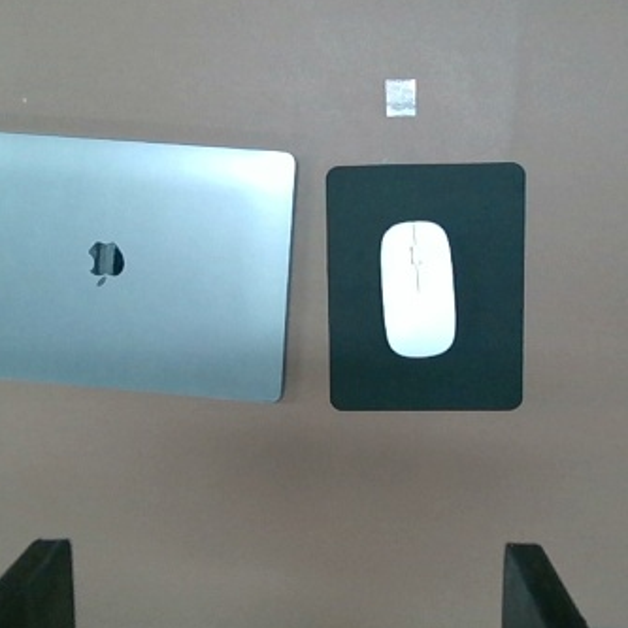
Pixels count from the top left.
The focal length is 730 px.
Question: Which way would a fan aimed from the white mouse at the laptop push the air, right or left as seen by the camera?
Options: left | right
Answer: left

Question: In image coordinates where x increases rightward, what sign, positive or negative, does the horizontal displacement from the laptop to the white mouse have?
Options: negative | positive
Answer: positive

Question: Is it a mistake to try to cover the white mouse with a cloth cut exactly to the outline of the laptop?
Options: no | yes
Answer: no

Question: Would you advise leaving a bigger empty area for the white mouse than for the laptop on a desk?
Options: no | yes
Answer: no

